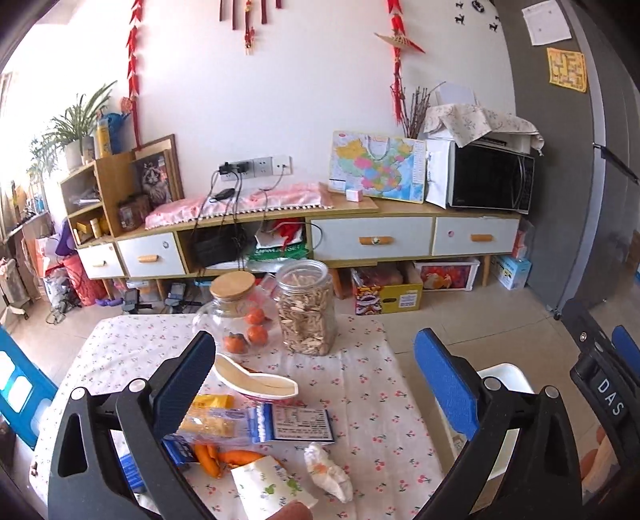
more distant of the crumpled white tissue at pixel (328, 472) / the surface at (372, 196): the surface at (372, 196)
Euclidean the table at pixel (372, 383)–the crumpled white tissue at pixel (328, 472): 6.8 inches
range to the table at pixel (372, 383): 14.2 inches
the surface at (140, 247) depth: 36.0 inches
the surface at (465, 229) range from camera: 34.4 inches
the surface at (299, 304) observed depth: 15.0 inches
